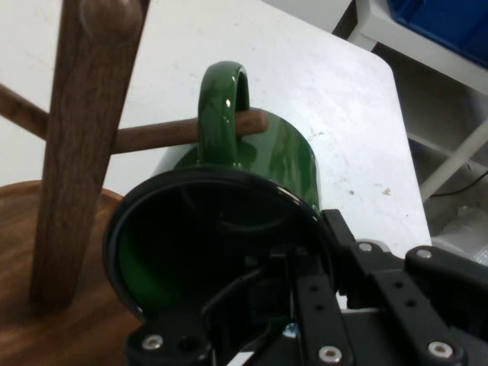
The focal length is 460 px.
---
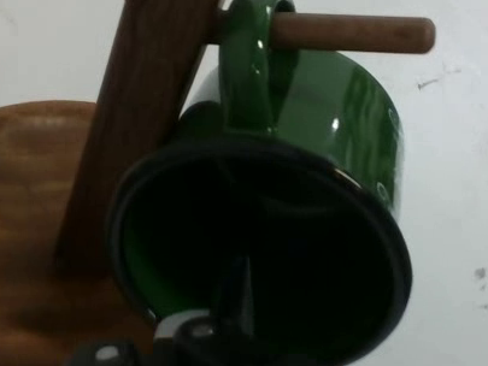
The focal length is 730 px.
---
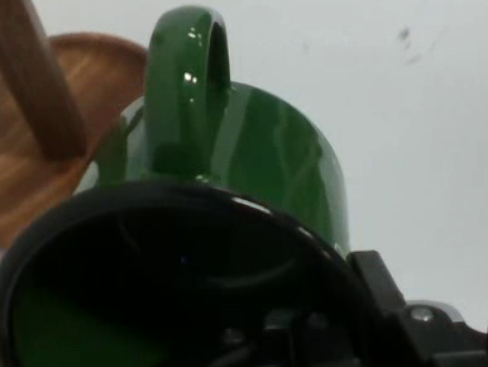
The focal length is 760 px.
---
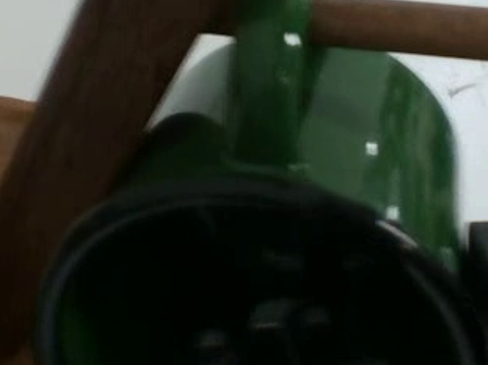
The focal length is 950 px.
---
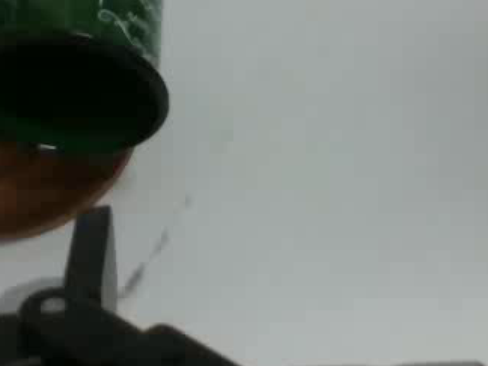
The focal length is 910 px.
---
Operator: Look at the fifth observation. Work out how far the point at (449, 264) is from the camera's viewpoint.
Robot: 17.8 inches
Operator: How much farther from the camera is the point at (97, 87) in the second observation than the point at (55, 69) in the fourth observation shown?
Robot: 7.2 inches
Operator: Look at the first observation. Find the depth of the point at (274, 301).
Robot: 5.8 inches
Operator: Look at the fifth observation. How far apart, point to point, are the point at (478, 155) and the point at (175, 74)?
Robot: 6.4 inches
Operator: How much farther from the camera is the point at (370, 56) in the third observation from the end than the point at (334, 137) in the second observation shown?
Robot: 10.6 inches
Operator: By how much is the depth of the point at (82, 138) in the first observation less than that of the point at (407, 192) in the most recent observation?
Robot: 11.9 inches
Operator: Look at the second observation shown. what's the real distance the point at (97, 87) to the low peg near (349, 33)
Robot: 7.7 inches
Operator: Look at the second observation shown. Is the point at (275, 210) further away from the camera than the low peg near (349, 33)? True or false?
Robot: true
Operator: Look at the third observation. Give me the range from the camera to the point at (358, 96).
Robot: 18.1 inches
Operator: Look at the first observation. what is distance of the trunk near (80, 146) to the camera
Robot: 6.5 inches
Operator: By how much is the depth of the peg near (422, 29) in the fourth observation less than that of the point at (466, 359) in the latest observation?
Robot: 10.4 inches
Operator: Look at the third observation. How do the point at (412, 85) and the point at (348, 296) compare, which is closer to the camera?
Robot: the point at (348, 296)
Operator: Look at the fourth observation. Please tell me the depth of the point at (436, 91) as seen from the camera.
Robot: 17.7 inches
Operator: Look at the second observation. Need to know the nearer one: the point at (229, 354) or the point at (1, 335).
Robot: the point at (229, 354)
